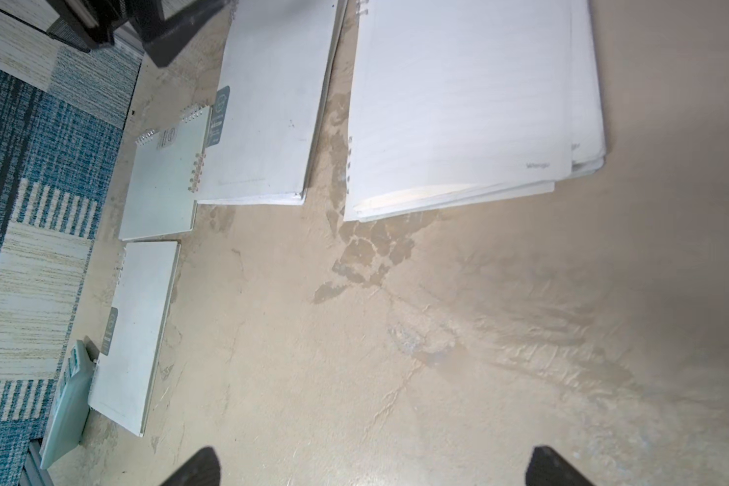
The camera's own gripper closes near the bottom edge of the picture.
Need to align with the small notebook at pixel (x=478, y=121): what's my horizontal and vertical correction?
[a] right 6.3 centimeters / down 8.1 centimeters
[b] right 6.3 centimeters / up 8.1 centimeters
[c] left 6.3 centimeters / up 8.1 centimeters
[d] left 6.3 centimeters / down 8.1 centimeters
[b] right 6.3 centimeters / up 8.1 centimeters
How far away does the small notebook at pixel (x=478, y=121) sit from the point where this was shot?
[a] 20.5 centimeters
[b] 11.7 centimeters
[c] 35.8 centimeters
[a] 20.5 centimeters
